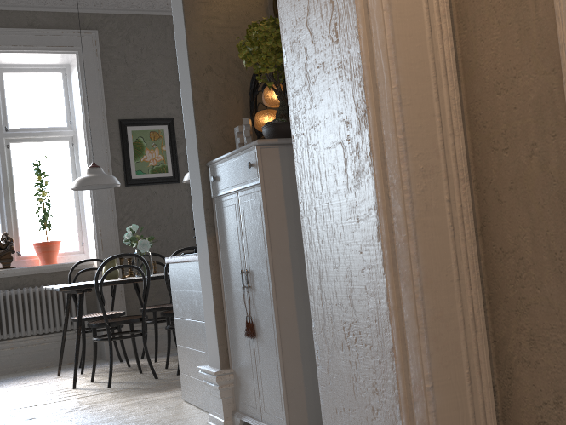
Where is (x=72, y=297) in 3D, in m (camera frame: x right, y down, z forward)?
(-1.78, 0.72, 6.40)

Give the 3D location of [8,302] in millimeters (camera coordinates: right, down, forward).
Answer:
(-2364, 779, 6529)

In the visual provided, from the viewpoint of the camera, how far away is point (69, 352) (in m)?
6.78

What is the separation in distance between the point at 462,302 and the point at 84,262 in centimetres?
574

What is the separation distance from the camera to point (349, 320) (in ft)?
5.49

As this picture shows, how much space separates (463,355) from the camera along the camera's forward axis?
1.55 meters

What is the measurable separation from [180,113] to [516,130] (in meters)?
5.91

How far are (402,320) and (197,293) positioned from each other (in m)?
2.63

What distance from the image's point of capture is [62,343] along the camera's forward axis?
6040 mm

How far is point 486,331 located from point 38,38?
5.96 meters

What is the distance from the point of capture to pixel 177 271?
4.34 meters

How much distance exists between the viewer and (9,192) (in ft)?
22.5

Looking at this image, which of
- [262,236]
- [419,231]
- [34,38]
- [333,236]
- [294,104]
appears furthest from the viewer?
[34,38]

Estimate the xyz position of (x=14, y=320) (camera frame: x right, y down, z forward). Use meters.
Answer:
(-2.35, 0.94, 6.61)

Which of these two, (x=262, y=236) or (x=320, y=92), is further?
(x=262, y=236)

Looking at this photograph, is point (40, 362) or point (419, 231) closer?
point (419, 231)

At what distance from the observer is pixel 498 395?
5.30ft

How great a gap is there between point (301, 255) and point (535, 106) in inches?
69.6

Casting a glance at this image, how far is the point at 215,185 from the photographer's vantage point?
3589 millimetres

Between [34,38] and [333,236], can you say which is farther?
[34,38]

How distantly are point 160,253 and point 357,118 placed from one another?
561cm

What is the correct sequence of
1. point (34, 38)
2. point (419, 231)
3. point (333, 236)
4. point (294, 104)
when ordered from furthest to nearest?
1. point (34, 38)
2. point (294, 104)
3. point (333, 236)
4. point (419, 231)

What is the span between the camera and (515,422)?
1574mm
